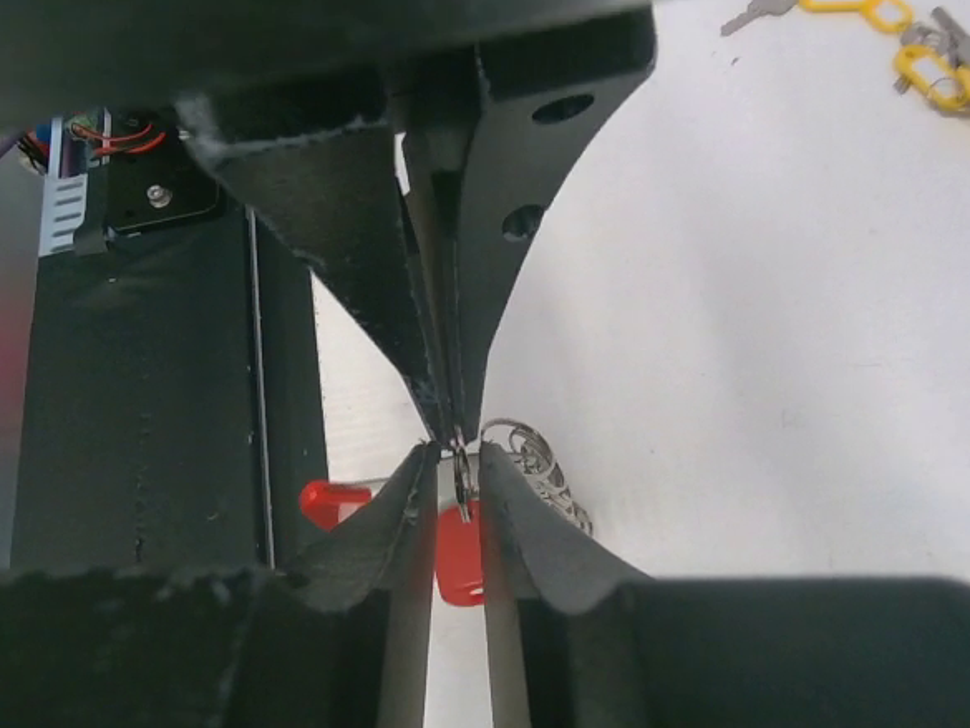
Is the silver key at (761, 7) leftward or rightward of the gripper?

right

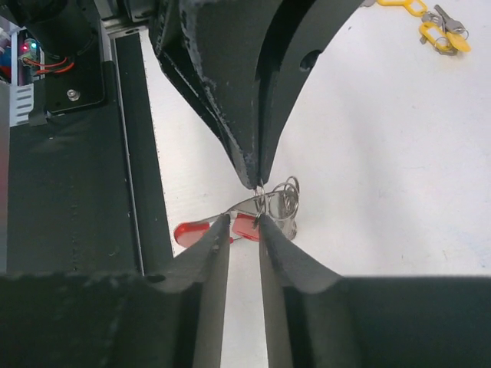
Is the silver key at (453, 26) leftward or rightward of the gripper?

right

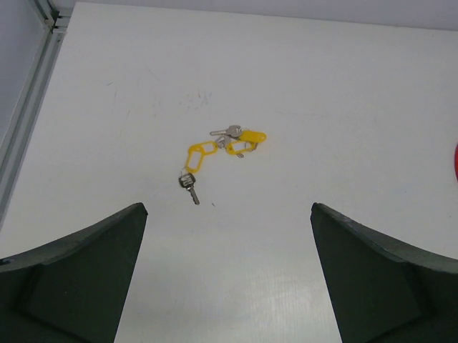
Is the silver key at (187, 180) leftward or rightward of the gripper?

left

